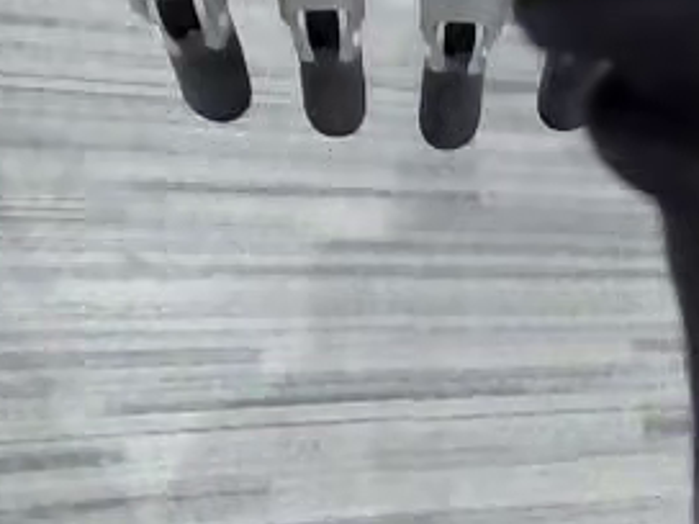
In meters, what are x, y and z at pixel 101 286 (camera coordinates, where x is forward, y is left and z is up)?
(0.584, 0.178, -0.017)

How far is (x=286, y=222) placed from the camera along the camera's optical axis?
1.988 feet

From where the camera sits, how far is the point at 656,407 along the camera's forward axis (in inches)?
23.78

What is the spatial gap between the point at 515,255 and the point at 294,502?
0.835 ft

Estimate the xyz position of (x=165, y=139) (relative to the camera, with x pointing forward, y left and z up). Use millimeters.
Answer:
(612, 140, 94)

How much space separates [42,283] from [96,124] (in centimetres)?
12.6

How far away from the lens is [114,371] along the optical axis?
22.51 inches

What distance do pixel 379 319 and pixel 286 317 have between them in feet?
0.230

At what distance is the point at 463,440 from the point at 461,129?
0.424 meters

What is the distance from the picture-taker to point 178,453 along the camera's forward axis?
0.563 meters

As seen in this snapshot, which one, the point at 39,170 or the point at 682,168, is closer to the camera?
the point at 682,168

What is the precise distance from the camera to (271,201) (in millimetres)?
608

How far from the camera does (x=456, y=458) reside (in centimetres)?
57.8

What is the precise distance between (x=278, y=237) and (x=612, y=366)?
28.6cm

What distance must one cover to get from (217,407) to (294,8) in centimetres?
44.9

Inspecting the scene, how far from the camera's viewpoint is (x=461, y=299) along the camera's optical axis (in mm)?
606

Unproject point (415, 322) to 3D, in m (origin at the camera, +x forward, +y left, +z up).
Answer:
(0.599, -0.051, -0.047)

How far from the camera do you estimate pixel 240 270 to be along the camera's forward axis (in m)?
0.595

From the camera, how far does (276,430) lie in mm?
571

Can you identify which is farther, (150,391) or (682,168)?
(150,391)

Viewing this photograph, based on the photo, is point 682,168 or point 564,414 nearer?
point 682,168
